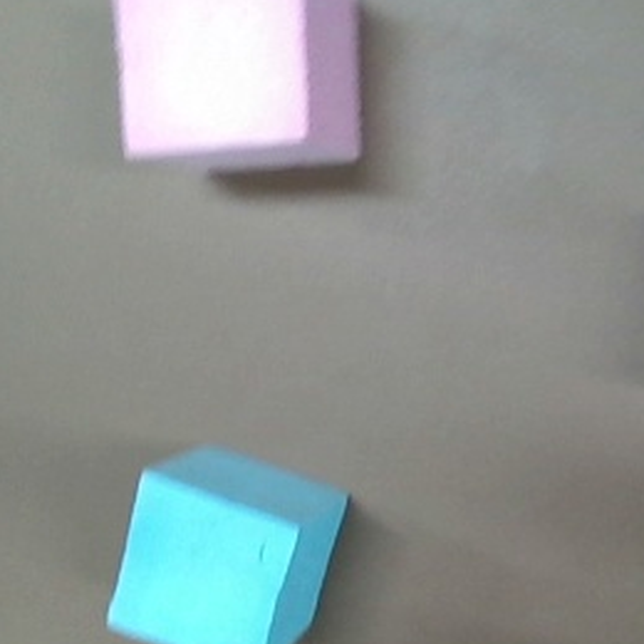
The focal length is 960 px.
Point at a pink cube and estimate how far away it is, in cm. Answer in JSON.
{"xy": [236, 55], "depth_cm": 30.2}
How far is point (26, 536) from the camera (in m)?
0.42
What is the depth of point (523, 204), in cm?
35.0
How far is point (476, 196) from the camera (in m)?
0.35
